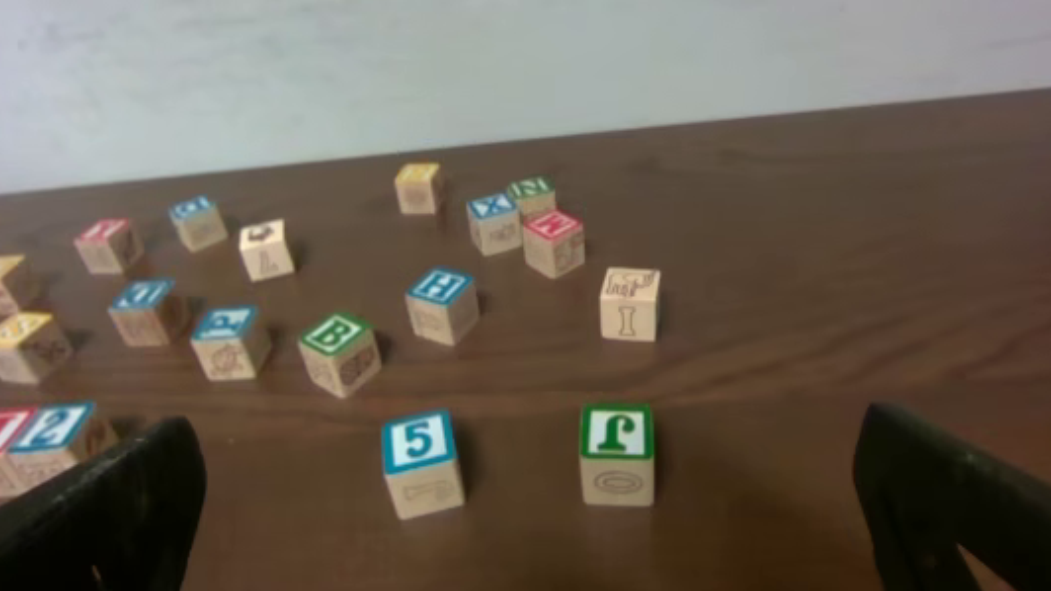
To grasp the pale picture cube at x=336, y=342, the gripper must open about 40mm.
